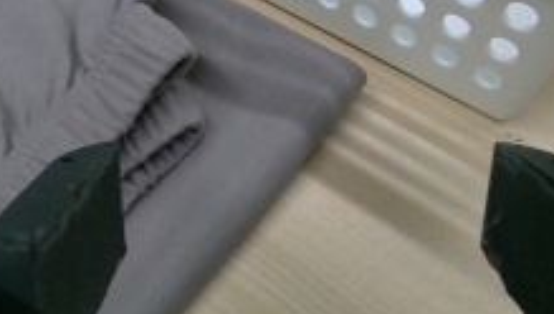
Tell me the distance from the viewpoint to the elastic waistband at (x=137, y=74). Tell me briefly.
The depth is 6.7 in.
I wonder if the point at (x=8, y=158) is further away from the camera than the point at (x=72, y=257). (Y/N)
Y
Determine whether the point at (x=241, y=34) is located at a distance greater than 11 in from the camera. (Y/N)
N
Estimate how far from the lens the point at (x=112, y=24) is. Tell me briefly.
Close to 7.0 in.
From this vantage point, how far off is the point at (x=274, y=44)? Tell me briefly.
I'd estimate 7.7 in.
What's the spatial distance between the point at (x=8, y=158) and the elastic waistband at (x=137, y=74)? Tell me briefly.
Straight line: 1.9 in.
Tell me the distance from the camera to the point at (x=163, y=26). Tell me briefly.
It's 6.9 in away.
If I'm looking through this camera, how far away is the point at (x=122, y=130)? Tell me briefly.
6.5 in.
